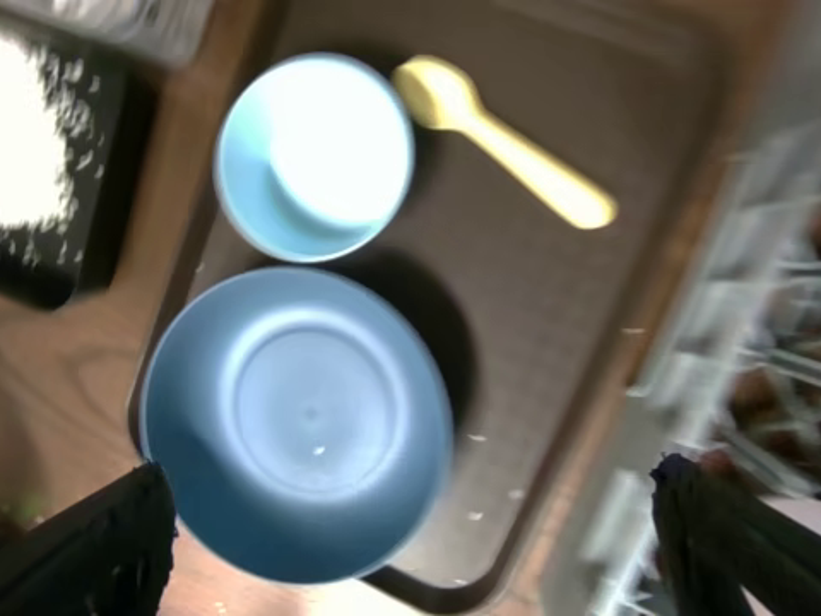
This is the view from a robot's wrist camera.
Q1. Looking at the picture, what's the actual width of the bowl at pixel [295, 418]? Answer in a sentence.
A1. Edge to edge, the bowl at pixel [295, 418] spans 0.202 meters.

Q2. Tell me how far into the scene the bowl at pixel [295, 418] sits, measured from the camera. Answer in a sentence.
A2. The bowl at pixel [295, 418] has a depth from the camera of 0.393 meters.

